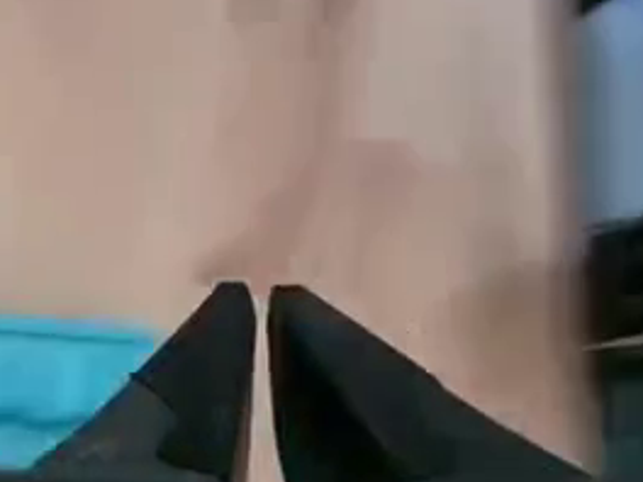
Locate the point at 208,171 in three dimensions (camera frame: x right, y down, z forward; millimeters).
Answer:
(-36, -22, 249)

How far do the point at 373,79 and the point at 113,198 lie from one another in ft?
0.389

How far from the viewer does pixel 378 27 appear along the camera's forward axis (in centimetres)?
31.2

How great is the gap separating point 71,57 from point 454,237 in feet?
0.482

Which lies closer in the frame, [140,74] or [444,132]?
[140,74]

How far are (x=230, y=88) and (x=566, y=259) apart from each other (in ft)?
0.474

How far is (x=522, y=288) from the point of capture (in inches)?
11.82

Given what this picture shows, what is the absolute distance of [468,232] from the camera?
0.297m

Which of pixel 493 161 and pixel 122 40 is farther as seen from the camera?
pixel 493 161

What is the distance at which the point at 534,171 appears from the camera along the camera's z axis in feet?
1.072

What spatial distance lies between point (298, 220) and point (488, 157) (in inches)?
3.71

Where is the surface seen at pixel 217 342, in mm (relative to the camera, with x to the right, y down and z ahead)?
(-12, 11, 87)

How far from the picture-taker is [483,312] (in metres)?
0.287

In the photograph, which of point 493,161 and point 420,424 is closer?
point 420,424

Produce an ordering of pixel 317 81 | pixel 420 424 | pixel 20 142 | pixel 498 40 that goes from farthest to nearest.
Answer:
pixel 498 40 > pixel 317 81 > pixel 20 142 > pixel 420 424

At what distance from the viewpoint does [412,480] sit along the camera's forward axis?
61 mm

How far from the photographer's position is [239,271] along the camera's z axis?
24.2 cm

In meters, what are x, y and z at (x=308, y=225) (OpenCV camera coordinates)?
(-0.005, -0.005, 0.262)

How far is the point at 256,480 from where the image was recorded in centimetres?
22.1

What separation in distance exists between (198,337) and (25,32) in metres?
0.181

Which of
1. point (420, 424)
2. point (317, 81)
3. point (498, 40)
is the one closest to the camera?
point (420, 424)

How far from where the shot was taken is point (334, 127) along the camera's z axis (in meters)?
0.282

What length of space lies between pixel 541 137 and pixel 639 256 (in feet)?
0.200
